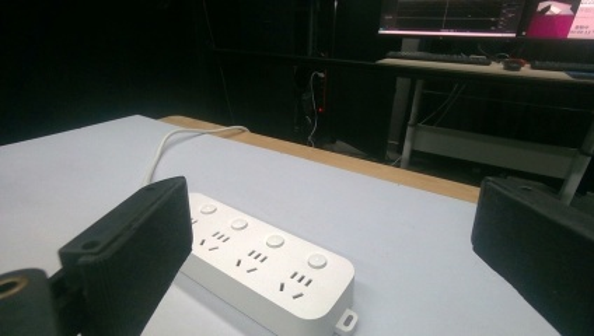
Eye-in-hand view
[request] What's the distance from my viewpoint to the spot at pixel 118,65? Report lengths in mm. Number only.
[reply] 1015
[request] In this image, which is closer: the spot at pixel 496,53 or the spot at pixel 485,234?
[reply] spot at pixel 485,234
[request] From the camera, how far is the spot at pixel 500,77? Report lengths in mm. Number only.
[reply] 1002
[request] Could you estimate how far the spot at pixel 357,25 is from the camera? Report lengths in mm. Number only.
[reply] 2044
